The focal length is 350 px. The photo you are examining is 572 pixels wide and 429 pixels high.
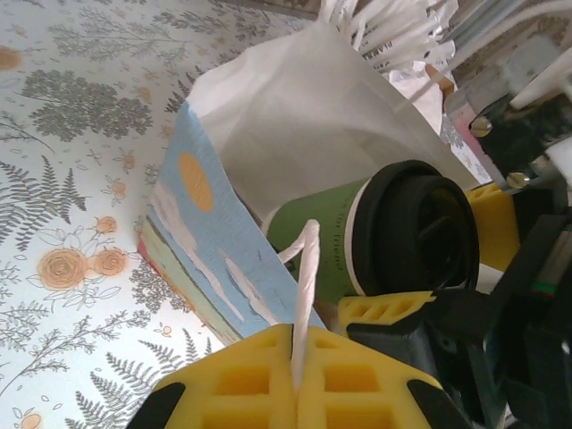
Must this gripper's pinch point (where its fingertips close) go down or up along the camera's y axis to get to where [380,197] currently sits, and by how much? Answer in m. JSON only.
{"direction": "up", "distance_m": 0.043}

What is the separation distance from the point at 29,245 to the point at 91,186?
8.1cm

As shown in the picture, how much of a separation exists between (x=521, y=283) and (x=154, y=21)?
1.737 ft

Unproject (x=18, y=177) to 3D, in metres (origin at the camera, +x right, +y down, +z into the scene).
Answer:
(-0.269, -0.037, 0.342)

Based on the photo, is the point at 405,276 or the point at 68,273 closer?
the point at 405,276

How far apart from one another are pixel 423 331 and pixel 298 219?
9.8cm

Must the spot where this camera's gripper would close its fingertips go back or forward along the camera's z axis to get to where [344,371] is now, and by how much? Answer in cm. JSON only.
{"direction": "back", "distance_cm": 2.3}

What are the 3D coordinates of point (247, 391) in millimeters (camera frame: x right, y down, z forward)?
(-9, 37, 73)

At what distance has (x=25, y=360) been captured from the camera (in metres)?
0.300

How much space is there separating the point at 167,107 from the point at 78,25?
14.3 cm

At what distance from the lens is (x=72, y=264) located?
0.339 meters

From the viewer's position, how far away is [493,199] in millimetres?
174

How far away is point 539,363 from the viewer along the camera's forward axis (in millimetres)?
97

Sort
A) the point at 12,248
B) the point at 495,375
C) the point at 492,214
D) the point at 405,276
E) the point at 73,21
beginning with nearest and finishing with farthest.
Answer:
the point at 495,375 → the point at 405,276 → the point at 492,214 → the point at 12,248 → the point at 73,21

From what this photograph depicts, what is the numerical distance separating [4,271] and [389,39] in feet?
1.448

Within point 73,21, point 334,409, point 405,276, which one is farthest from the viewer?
point 73,21

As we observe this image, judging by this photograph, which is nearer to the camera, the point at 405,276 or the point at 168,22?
the point at 405,276

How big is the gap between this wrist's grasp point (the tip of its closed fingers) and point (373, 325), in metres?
0.047

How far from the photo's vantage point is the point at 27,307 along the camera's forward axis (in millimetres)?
313

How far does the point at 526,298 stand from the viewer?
0.337ft

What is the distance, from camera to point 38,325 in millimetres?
312

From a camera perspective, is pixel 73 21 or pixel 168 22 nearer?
pixel 73 21

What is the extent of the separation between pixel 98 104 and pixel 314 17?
425 millimetres

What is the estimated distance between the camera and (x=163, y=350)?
13.76 inches

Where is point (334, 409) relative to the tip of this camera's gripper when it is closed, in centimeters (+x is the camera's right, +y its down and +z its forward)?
(0.6, -0.2, -3.6)

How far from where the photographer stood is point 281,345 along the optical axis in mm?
79

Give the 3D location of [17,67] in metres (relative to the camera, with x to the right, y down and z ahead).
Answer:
(-0.295, -0.160, 0.374)
